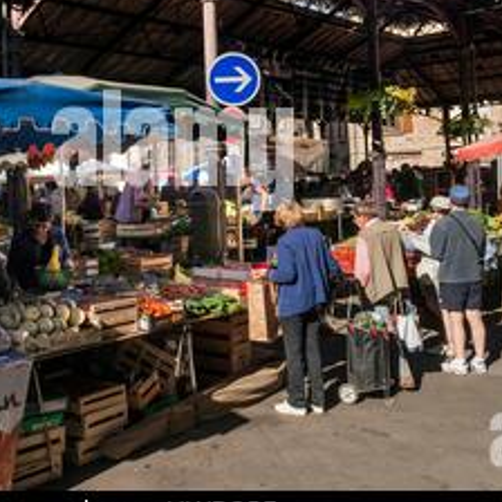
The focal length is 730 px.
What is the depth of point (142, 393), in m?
5.54
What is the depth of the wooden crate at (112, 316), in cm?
530.1
